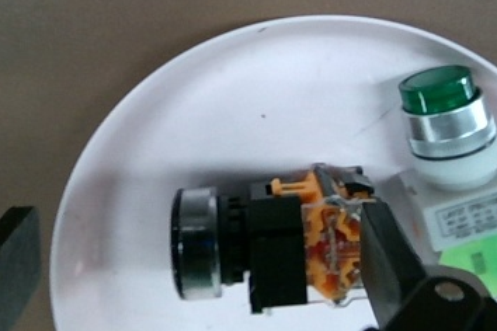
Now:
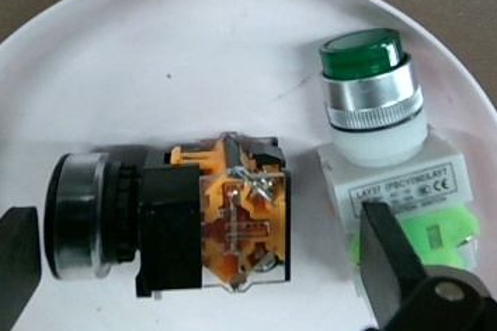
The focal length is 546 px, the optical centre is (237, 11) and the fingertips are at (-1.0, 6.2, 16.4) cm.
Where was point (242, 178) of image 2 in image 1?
[338, 205]
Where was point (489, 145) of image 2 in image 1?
out of view
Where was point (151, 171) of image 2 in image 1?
[257, 202]
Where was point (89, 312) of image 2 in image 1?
[200, 330]
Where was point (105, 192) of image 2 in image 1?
[220, 222]
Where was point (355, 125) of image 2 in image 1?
[437, 154]
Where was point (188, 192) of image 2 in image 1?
[291, 219]
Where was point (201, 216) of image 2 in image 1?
[304, 240]
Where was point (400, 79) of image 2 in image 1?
[476, 112]
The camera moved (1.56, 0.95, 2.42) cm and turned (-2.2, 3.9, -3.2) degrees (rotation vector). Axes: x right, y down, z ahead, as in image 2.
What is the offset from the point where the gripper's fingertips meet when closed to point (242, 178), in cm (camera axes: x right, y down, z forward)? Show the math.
Match in image 1: (338, 205)
Lens distortion: small
Corrected for the turn = (338, 205) rotated by (2.2, -3.9, 3.2) degrees = (289, 184)
Disparity in x = 289 - 242 = 47 px
Pixels from centre = 289 - 237 = 52 px
Depth = (focal length * move right - pixels from centre * move ahead) / disparity = (546 * 1.56 - 52 * 2.42) / 47 = (851.76 - 125.84) / 47 = 725.92 / 47 = 15.4 cm
Right of the camera = (x - centre x) * depth / focal length = (242 - 237) * 15.4 / 546 = 0.1 cm
Down from the camera = (y - centre y) * depth / focal length = (178 - 11) * 15.4 / 546 = 4.7 cm
From the fingertips = (right, down, depth) - fingertips = (0.1, 4.7, 15.4) - (-1.0, 6.2, 16.4) = (1.1, -1.5, -1.0) cm
Would closing now pinch that exact spot? maybe
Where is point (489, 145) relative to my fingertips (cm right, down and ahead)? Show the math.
Match in image 1: out of view, so can't triangulate
Estimated depth ~ 16.1 cm
Right of the camera = (x - centre x) * depth / focal length = (489 - 237) * 16.1 / 546 = 7.4 cm
Down from the camera = (y - centre y) * depth / focal length = (145 - 11) * 16.1 / 546 = 4.0 cm
From the fingertips = (right, down, depth) - fingertips = (7.4, 4.0, 16.1) - (-1.0, 6.2, 16.4) = (8.4, -2.2, -0.3) cm
Would closing now pinch that exact spot? no
